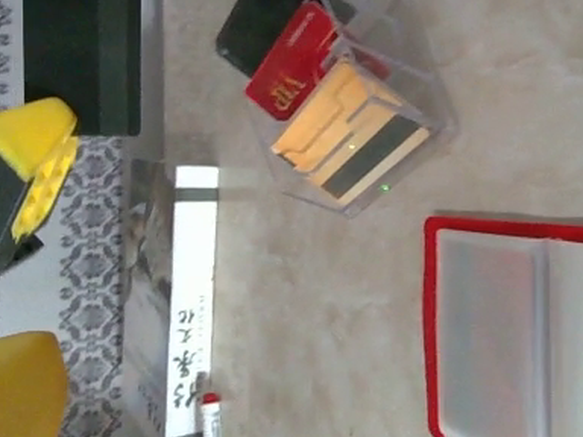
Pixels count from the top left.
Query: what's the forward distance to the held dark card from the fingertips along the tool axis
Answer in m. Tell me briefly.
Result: Around 0.196m forward.
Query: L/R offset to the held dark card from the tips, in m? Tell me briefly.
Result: My estimate is 0.114m left.
